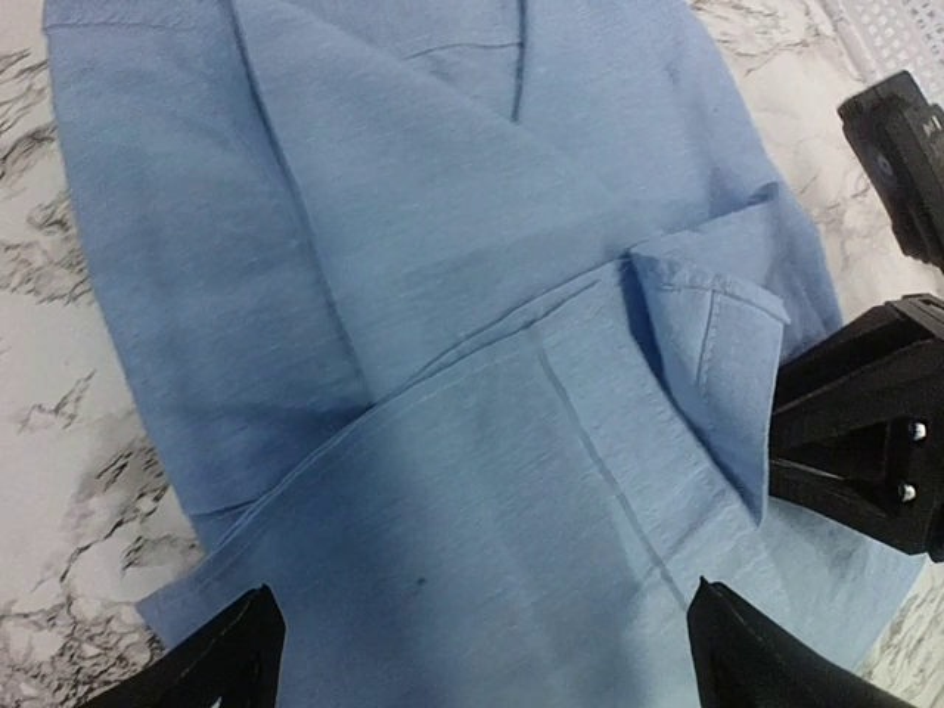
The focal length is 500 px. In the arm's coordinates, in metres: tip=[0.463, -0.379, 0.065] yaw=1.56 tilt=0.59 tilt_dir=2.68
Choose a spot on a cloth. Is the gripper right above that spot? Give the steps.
Cloth: at (460, 279)
Spot straight below the gripper: (453, 577)
Gap right in the picture: about 0.003 m
Gap up in the picture: about 0.080 m
Picture right, in the arm's axes = (cos(yaw), sin(yaw)) = (cos(1.56), sin(1.56)) = (0.011, 1.000)
Picture up, in the arm's axes = (-sin(yaw), cos(yaw)) = (-1.000, 0.011)
Move = gap right * picture right + gap up * picture up = 0.003 * (0.011, 1.000) + 0.080 * (-1.000, 0.011) = (-0.080, 0.004) m
Target = tip + move = (0.463, -0.379) + (-0.080, 0.004) = (0.383, -0.375) m
Distance to move = sqrt((-0.080)^2 + 0.004^2) = 0.080 m
Lined up (within 0.02 m)? 0.080 >= 0.02, so no
